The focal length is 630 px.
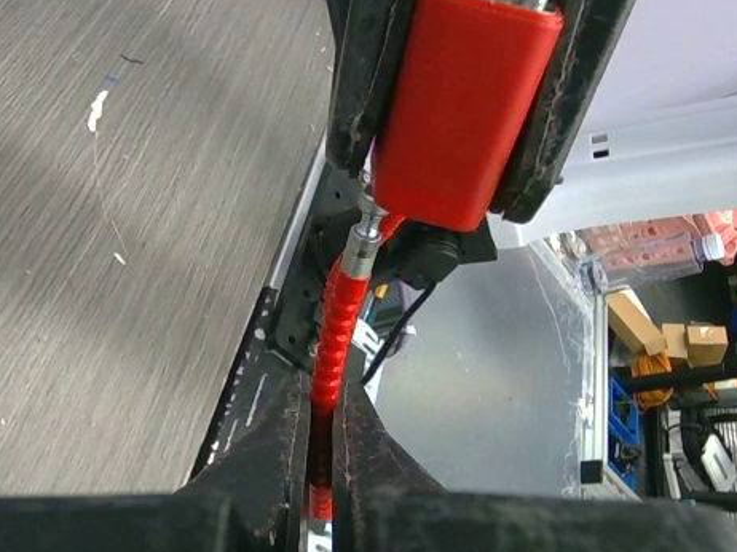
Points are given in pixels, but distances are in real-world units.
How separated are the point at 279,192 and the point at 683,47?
0.377 metres

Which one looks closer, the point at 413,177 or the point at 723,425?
the point at 413,177

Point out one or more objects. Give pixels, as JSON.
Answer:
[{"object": "red cable", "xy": [342, 292]}]

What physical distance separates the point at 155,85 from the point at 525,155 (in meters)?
0.373

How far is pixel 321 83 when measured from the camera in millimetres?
554

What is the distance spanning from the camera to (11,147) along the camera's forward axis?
0.319 m

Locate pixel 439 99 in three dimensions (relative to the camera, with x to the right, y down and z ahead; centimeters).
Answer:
(0.9, -2.3, 8.3)

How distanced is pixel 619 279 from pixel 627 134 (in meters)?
0.613

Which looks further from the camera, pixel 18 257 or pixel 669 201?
pixel 669 201

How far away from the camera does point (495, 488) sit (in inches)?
23.62

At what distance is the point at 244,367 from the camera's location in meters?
0.402

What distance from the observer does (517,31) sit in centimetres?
7.8

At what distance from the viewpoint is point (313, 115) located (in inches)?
21.00

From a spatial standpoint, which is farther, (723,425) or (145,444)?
(723,425)

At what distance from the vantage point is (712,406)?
3.392m

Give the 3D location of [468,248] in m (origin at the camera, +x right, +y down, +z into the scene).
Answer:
(0.062, -0.017, 0.401)

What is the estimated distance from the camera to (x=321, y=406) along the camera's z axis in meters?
0.121

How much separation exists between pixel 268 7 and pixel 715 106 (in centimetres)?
34.2
